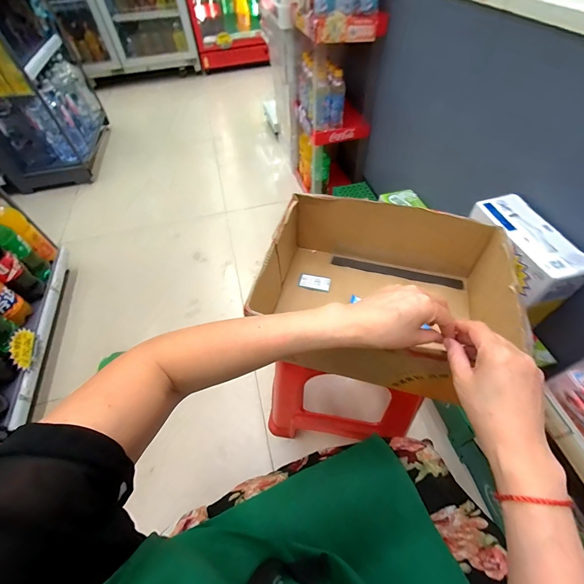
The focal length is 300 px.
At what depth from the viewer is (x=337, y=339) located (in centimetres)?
30.7

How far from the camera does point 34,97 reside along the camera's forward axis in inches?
58.01

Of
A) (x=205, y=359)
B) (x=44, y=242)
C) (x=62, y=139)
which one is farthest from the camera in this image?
(x=62, y=139)

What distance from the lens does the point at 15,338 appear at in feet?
3.057

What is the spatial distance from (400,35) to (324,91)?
0.305 metres

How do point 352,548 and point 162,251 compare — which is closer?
point 352,548

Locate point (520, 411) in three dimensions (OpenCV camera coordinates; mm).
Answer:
(192, 101, 255)

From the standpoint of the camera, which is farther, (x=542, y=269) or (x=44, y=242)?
(x=44, y=242)

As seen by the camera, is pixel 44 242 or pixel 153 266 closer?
pixel 44 242

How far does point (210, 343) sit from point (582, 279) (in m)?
0.668

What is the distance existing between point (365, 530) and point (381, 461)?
0.089 m

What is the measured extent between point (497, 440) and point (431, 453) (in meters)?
0.243

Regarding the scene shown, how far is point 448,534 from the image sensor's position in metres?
0.425

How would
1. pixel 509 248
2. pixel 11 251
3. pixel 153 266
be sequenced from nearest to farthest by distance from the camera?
1. pixel 509 248
2. pixel 11 251
3. pixel 153 266

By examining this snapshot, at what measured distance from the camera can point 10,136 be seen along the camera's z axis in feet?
4.977

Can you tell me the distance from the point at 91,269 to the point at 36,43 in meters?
1.593

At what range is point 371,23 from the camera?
102.6cm

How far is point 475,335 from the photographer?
0.304 meters

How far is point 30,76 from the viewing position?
146.5cm

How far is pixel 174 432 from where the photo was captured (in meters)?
0.900

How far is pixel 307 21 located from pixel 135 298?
4.163 feet

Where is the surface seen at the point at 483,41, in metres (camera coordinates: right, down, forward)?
(0.479, -0.626, 0.756)

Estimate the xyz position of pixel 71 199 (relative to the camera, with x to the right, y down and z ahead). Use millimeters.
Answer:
(-1222, -514, 1677)
